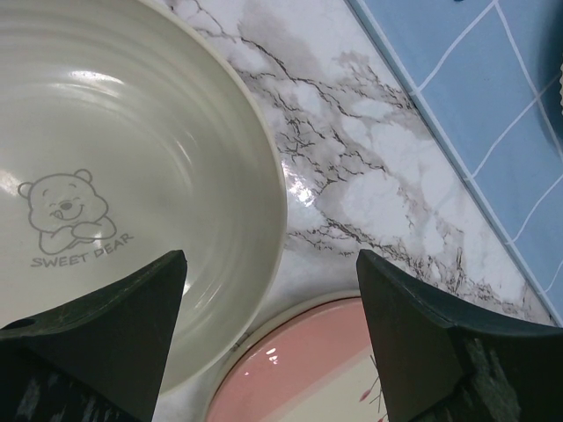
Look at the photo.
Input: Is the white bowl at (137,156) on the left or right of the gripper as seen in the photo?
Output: left
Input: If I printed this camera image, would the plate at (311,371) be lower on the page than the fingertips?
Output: yes
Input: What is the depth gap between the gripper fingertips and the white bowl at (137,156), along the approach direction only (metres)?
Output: 0.046 metres
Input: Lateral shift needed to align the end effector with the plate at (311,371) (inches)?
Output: right by 1.0 inches
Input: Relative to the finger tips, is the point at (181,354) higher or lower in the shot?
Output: lower
